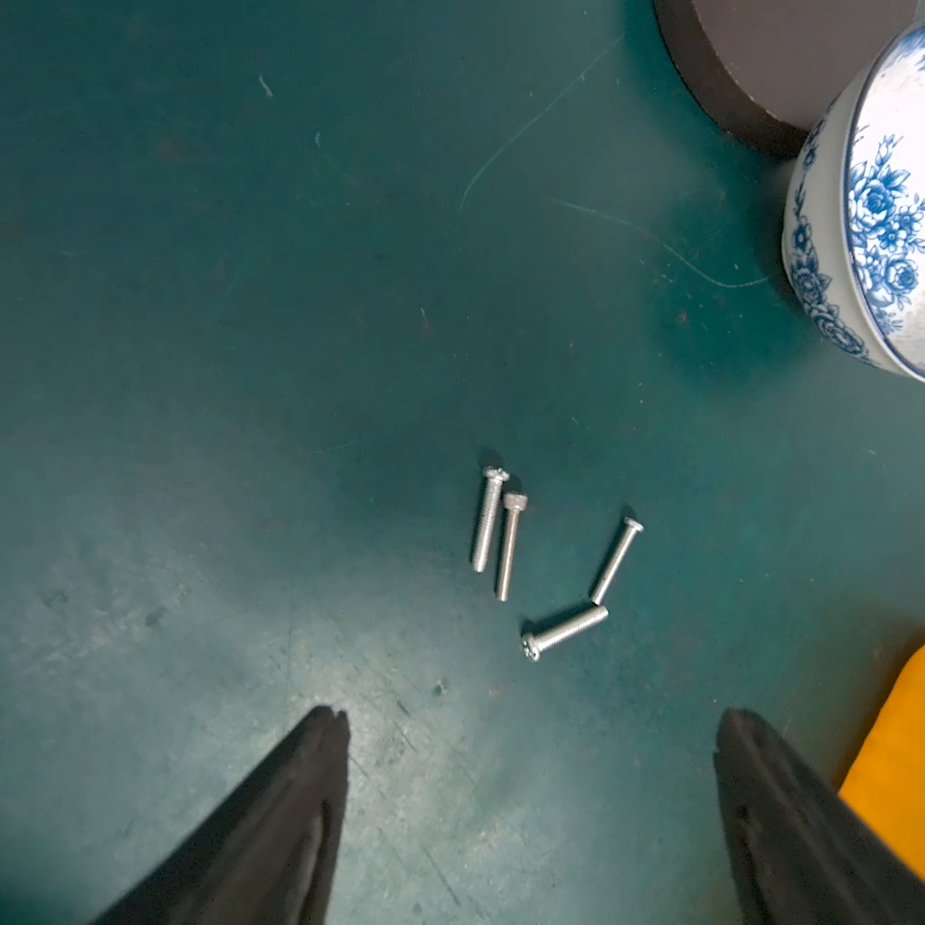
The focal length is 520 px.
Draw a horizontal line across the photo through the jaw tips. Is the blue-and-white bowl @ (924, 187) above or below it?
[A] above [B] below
A
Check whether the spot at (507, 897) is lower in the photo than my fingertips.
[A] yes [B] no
A
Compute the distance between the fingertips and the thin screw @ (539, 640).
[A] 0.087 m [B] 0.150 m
A
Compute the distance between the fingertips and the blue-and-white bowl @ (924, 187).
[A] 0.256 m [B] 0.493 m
A
